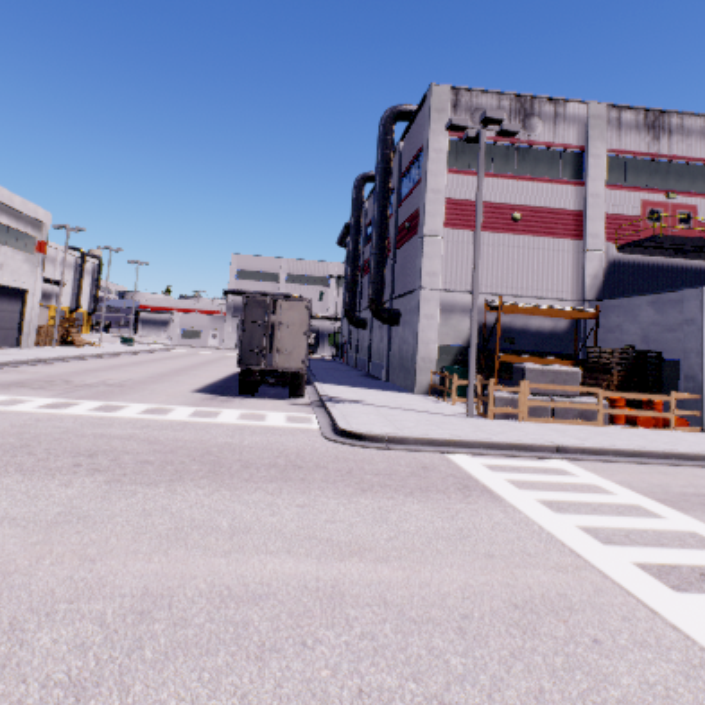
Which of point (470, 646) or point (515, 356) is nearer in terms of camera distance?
point (470, 646)

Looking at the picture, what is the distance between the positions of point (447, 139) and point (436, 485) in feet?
67.8

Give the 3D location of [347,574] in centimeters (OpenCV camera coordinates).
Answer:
(-6, 229, 640)

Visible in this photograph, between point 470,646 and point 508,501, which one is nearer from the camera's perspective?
point 470,646

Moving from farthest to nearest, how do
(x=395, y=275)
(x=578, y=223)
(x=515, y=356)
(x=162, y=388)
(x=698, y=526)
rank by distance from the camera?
(x=395, y=275) > (x=578, y=223) > (x=515, y=356) > (x=162, y=388) > (x=698, y=526)

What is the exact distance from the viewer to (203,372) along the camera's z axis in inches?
1386

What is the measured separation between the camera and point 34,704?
3.96m

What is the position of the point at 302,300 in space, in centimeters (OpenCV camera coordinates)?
(-198, -214, 2246)

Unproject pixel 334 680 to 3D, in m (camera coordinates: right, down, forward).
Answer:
(-0.13, 2.33, 4.49)

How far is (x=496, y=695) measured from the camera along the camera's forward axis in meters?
4.49

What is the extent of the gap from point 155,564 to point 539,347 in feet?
79.3

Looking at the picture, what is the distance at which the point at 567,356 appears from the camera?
27998 millimetres

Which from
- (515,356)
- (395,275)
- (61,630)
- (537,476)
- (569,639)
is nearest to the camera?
(61,630)

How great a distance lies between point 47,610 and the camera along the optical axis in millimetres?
5136

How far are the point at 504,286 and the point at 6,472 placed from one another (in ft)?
74.7

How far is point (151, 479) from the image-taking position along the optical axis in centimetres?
957

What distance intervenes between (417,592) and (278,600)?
4.57ft

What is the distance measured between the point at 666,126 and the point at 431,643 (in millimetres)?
30914

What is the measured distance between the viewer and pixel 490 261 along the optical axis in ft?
89.6

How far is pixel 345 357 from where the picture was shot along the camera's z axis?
59.3 m

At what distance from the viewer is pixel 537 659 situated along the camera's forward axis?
5.02 meters

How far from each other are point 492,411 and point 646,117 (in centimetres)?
1945

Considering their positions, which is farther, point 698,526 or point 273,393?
point 273,393
